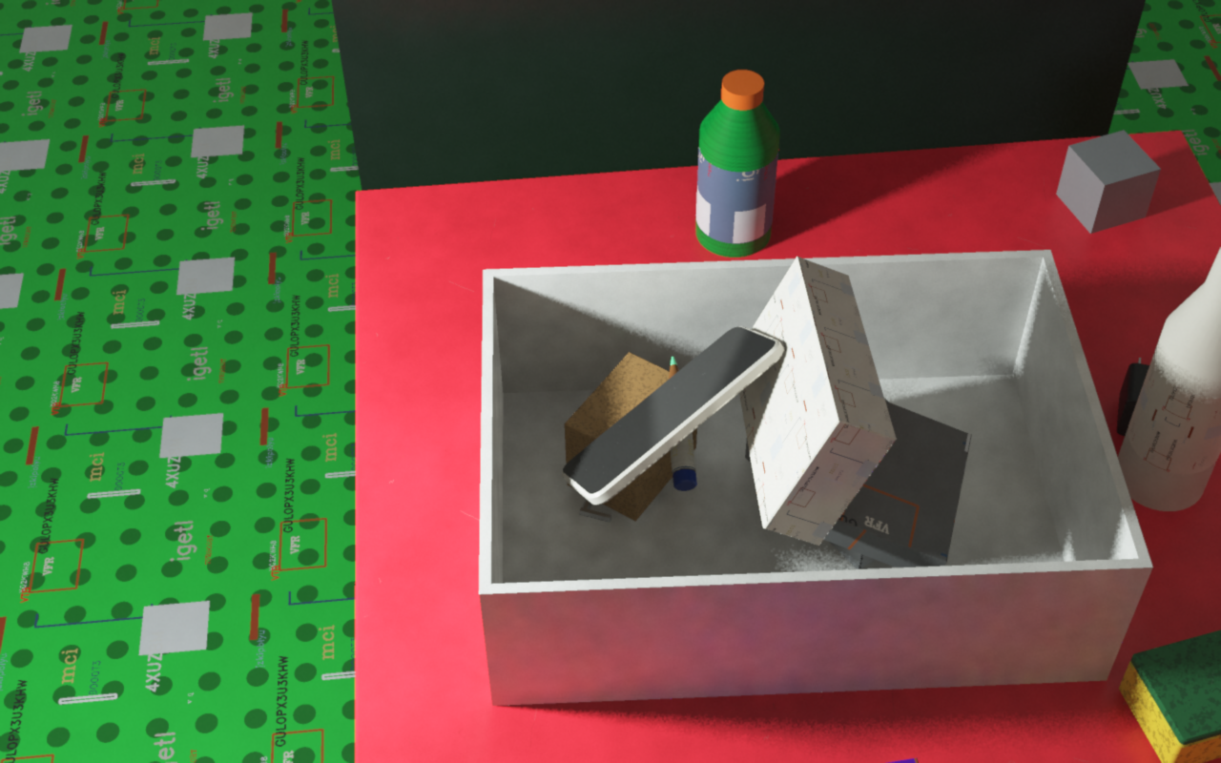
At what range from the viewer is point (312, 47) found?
2.536m

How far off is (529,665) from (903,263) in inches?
14.46

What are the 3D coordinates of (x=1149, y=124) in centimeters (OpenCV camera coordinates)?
(79.1, -37.7, 239.6)

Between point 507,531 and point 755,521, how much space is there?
0.166 metres

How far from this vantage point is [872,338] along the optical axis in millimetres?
1144

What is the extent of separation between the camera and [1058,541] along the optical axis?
3.542 feet

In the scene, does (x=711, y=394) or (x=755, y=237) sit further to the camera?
(x=755, y=237)

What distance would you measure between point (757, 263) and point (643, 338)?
100 mm

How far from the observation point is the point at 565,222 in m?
1.295

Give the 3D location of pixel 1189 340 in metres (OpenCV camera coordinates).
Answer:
(0.354, -0.025, 0.998)

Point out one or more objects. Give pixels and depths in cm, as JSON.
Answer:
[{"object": "box", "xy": [908, 495], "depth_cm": 97.7}, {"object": "phone", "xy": [671, 413], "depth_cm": 99.5}]

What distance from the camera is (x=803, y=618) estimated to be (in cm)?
94.6

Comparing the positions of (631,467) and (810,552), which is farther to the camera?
(810,552)

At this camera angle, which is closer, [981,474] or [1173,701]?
[1173,701]

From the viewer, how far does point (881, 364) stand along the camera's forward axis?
116.5 cm

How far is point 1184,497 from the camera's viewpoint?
108.9cm

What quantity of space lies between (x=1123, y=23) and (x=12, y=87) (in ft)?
5.590

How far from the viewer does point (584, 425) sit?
105.7 cm
